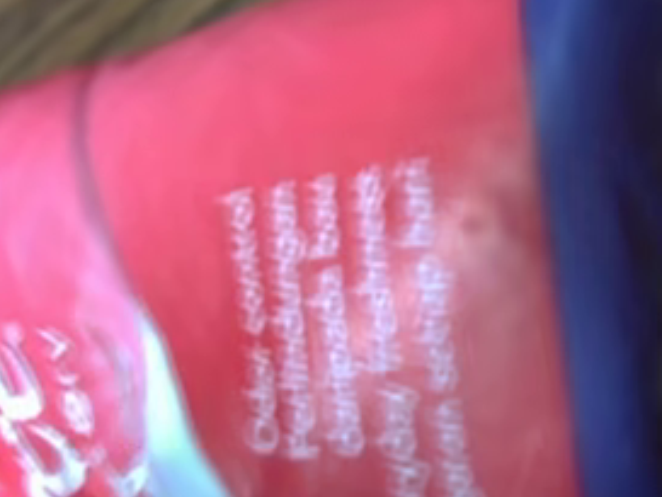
I'd like the distance from the camera to the point at (549, 32). Reply in plain English. -> The depth is 6.0 centimeters.
How far is the point at (56, 393) to the red-and-purple packet at (413, 313)? Reply in plain English. -> Close to 4.5 centimeters.
Of the two, the point at (81, 345) and the red-and-purple packet at (413, 313), which is closest to the camera? Reply in plain English. -> The red-and-purple packet at (413, 313) is the nearer one.
From the camera's point of view, how much farther is the point at (73, 304) than the point at (459, 141)? Reply in plain English. -> That's about 2.4 centimeters.
How far away does the point at (10, 124) sit from the point where this was shot? Reply in plain English. -> The camera is 9.4 centimeters from the point at (10, 124).
Taking depth into account, what's the distance between the point at (549, 32) and the point at (459, 141)? Reply in plain English. -> That's roughly 1.1 centimeters.
how far away is the point at (56, 393) from the camera in this shot
Reply in plain English. -> Maybe 9.0 centimeters.
How far away does the point at (282, 478) sit from the point where this was shot? Reply in plain English. -> About 7.4 centimeters from the camera.
